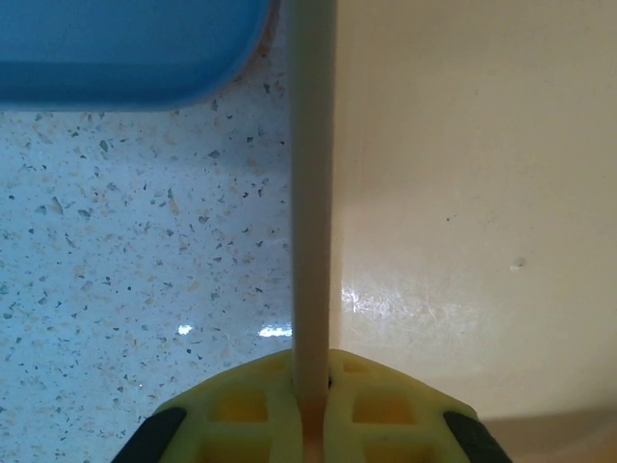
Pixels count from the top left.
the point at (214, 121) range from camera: 12.1 cm
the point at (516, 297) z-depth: 14.9 cm
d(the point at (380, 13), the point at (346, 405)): 10.1 cm
